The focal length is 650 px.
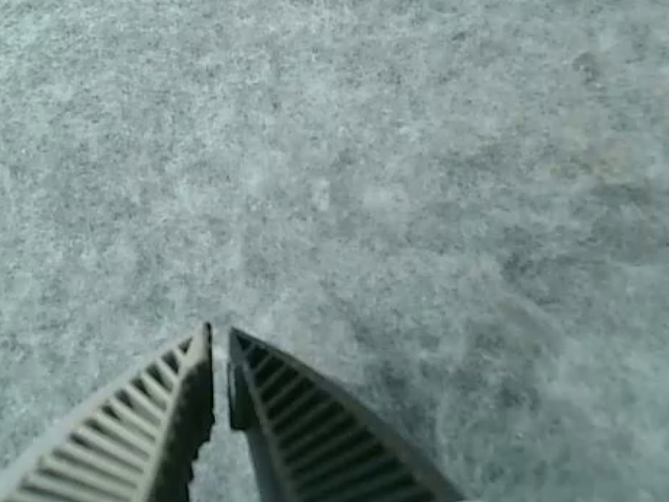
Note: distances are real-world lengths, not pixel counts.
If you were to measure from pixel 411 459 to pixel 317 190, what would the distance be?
0.369 feet

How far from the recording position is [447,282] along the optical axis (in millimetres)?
182

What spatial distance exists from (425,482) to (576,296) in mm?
108

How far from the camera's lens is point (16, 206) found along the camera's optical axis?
0.631ft

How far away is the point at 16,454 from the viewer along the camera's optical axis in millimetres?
166

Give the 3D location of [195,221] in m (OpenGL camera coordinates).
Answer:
(-0.041, 0.009, -0.190)

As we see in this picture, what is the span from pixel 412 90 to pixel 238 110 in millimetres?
55

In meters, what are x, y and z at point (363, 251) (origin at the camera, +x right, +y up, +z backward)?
(0.008, 0.000, -0.185)

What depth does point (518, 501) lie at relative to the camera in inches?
6.36

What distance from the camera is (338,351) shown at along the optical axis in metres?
0.17

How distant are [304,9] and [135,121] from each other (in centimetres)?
6.8

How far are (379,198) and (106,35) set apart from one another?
0.11 meters

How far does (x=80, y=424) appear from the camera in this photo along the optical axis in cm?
9.4

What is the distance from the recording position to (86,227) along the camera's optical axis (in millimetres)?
189

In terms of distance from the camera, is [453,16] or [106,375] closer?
[106,375]

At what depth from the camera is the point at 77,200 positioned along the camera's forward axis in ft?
0.63

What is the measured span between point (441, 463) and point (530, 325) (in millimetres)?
43

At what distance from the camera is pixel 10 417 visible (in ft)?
0.56

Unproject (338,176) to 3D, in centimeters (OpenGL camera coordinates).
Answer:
(0.1, 2.2, -19.4)
